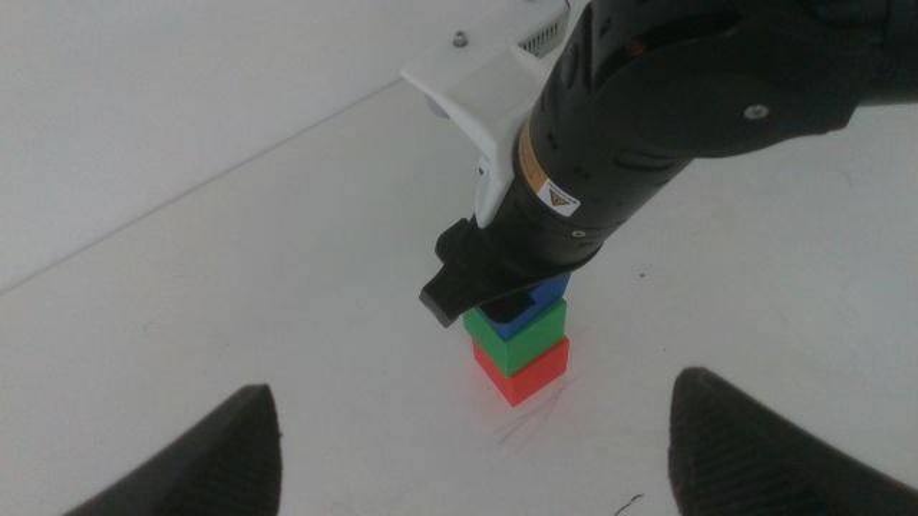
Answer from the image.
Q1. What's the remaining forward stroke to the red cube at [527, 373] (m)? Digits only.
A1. 0.283

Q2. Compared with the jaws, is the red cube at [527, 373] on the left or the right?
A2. right

